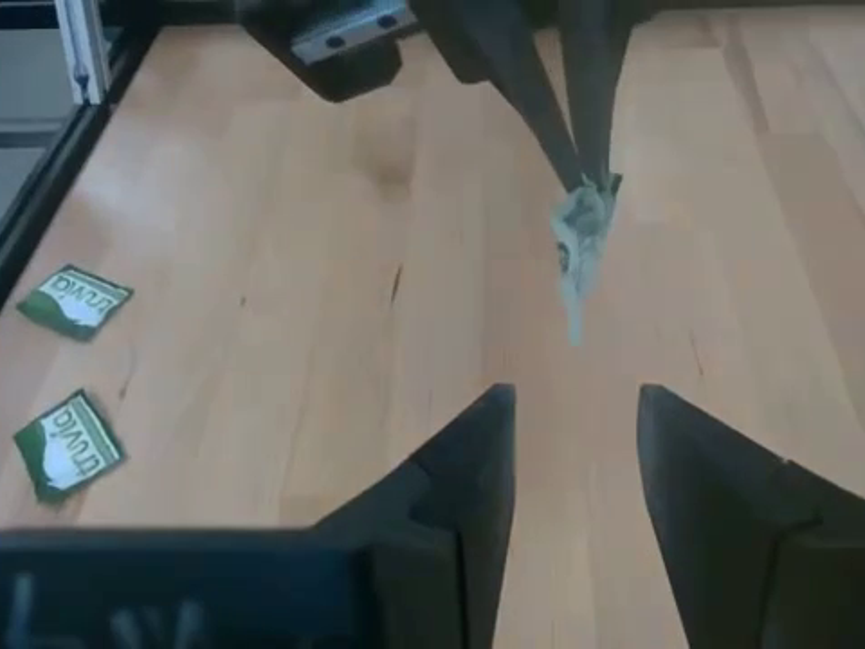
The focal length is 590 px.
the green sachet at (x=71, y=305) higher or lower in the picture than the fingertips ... Higher
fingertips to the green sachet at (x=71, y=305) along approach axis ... 22.0 centimeters
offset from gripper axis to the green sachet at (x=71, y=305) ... Left 26.9 centimeters, down 5.3 centimeters
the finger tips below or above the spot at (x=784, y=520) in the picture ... Above
